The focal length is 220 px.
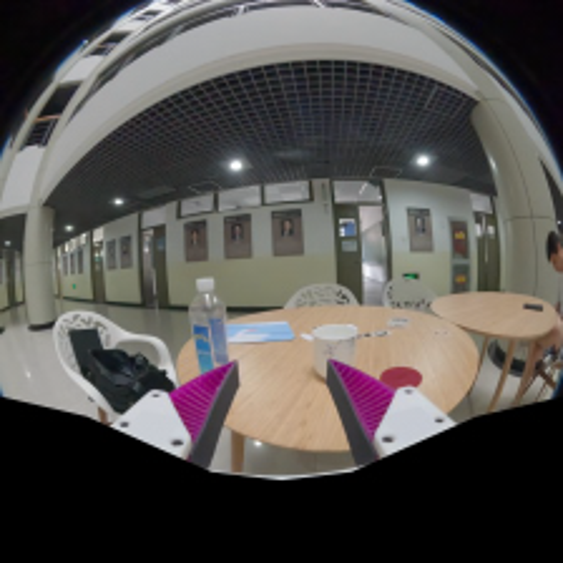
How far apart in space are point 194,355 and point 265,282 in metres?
3.929

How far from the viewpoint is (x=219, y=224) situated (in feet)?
14.680

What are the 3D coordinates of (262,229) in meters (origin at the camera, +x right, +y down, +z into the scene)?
(-0.387, -1.021, 4.348)

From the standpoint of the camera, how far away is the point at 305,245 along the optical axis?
4253 mm

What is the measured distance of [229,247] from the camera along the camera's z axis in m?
4.499

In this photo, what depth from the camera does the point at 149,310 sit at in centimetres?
481.5

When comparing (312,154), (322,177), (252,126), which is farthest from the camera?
(322,177)

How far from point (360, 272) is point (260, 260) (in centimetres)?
205.4

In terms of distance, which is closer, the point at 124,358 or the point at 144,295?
the point at 124,358

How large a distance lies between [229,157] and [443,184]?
448.7 centimetres

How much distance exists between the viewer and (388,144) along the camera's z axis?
2.394 m

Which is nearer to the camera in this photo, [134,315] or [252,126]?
[252,126]

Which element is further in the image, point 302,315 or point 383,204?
point 383,204

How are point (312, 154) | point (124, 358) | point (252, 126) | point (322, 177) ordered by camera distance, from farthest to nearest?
point (322, 177) > point (312, 154) > point (252, 126) > point (124, 358)

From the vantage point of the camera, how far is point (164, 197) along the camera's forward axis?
13.094 ft

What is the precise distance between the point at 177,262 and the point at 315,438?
5.183 metres

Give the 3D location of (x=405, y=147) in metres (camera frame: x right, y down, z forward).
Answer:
(1.809, -1.950, 2.365)

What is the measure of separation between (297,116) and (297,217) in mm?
2366

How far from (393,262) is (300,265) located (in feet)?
6.244

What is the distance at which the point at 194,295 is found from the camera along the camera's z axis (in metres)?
4.771

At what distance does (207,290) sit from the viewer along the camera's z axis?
0.370 meters

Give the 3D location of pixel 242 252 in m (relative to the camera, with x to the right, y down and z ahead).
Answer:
(-0.811, -0.579, 4.470)

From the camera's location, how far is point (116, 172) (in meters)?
2.246
